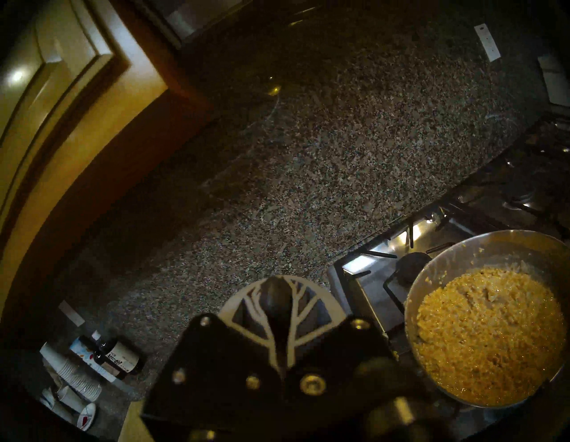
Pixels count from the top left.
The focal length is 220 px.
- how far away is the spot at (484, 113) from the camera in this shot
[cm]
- Around 48.1 centimetres
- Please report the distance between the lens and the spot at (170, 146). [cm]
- Around 42.9 centimetres
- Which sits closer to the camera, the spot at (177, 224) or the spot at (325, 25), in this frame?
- The spot at (325, 25)
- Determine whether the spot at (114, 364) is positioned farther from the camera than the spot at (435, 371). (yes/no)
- Yes
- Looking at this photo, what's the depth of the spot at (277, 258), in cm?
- Around 59.6 centimetres
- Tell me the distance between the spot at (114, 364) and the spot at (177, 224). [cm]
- Around 60.7 centimetres
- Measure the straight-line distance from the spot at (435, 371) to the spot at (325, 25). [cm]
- Around 62.2 centimetres
